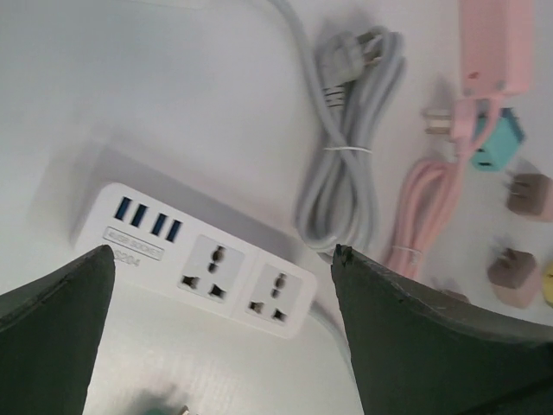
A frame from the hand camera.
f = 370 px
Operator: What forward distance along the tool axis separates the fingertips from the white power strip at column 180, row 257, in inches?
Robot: ~1.4 in.
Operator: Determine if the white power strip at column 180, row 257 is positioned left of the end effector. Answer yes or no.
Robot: Yes.
